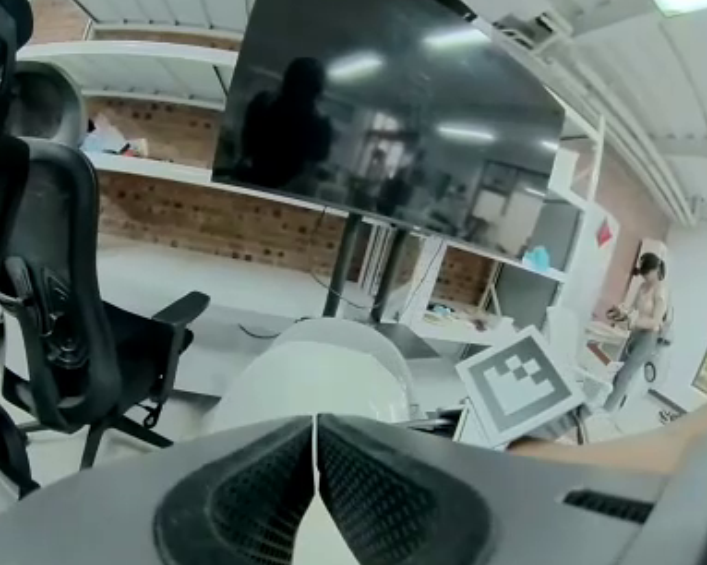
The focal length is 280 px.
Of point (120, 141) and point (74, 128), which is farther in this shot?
point (120, 141)

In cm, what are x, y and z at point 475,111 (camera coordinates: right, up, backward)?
(40.3, 54.2, -79.4)

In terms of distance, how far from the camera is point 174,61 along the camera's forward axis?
69.7cm

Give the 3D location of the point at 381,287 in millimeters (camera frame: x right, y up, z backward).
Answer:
(106, -17, -1062)

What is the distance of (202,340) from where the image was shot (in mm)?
1266

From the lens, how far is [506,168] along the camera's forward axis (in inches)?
36.32

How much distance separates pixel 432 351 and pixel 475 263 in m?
1.282

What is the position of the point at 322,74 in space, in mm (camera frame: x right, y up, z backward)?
(-64, 516, -595)

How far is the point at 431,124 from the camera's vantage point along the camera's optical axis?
0.755 meters

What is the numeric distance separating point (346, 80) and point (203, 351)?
1247 mm

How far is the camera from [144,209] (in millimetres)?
1273

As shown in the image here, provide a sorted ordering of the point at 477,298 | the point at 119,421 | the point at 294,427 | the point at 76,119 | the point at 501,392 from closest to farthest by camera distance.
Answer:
the point at 294,427 → the point at 501,392 → the point at 76,119 → the point at 119,421 → the point at 477,298

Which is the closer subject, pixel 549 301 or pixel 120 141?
pixel 120 141

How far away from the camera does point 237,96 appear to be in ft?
1.775

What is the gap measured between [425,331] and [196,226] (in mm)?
1324

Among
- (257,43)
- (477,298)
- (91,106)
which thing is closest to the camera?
(257,43)

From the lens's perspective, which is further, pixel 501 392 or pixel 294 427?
pixel 501 392

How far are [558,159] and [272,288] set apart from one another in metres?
1.604

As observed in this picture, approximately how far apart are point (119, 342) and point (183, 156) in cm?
108.3

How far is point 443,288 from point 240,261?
1406 millimetres

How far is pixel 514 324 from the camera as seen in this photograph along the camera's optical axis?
1751 mm

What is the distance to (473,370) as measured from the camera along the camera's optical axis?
181mm

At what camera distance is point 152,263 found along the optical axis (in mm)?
1042
